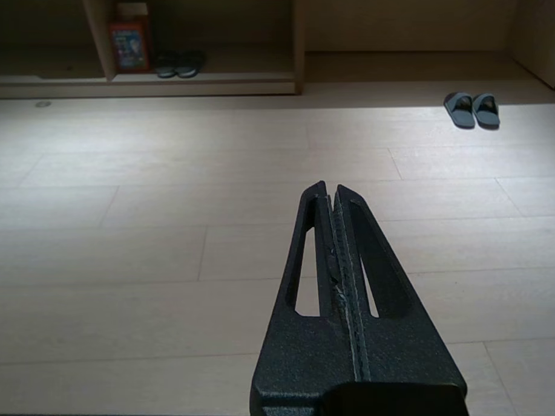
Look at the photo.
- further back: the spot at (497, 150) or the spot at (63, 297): The spot at (497, 150).
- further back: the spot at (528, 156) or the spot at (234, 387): The spot at (528, 156).
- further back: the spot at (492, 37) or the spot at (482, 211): The spot at (492, 37).
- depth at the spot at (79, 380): 30.5 inches.
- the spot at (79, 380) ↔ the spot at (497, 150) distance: 56.4 inches.
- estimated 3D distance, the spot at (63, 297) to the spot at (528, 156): 59.0 inches.
